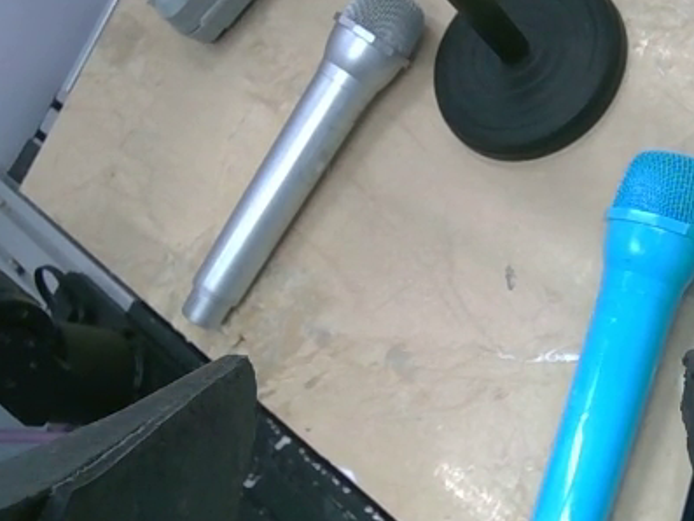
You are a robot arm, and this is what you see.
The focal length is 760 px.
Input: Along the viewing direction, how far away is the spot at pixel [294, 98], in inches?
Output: 20.2in
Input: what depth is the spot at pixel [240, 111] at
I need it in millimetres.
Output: 541mm
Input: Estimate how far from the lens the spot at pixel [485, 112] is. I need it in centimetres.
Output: 40.5cm
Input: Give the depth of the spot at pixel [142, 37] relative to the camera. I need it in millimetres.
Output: 625mm
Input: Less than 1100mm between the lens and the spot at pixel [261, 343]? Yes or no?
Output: yes
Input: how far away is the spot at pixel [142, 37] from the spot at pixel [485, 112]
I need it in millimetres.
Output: 332mm
